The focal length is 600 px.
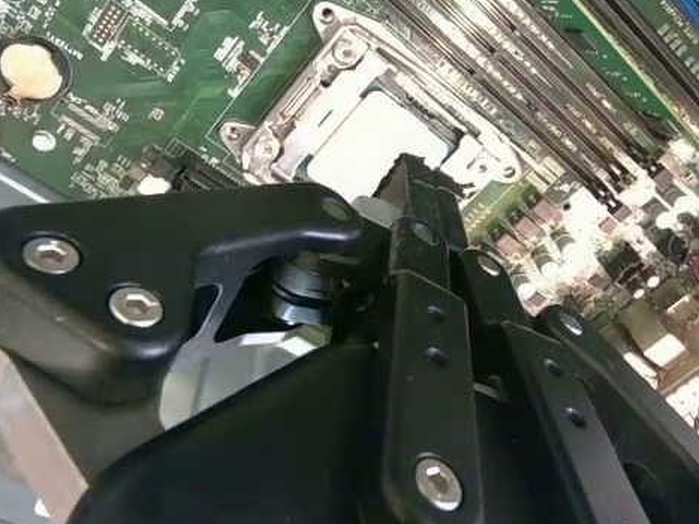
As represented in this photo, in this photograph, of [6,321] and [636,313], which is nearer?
[6,321]

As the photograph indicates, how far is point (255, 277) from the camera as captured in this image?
107mm

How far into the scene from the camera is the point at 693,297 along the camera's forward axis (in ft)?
0.837

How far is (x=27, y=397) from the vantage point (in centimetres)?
6.9

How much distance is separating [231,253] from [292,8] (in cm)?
13.8

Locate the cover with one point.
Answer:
[277, 117]

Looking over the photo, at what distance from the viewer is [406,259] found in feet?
0.348

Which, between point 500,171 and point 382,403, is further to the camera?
point 500,171

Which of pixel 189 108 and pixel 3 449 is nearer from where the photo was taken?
pixel 3 449

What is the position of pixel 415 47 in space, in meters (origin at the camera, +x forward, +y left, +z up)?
(0.205, -0.023, 0.076)

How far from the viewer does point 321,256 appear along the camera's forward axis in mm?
106

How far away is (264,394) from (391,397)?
0.016 m

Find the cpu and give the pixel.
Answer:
[380,139]

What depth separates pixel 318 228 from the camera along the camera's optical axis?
10.3 centimetres

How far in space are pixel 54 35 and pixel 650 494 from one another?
0.708ft

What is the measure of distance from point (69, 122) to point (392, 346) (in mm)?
186

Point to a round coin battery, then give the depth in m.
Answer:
(29, 69), 0.201 m

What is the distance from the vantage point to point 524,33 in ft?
0.663

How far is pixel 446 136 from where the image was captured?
222 millimetres

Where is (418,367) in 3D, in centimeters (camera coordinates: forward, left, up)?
(7.9, -0.9, -1.4)
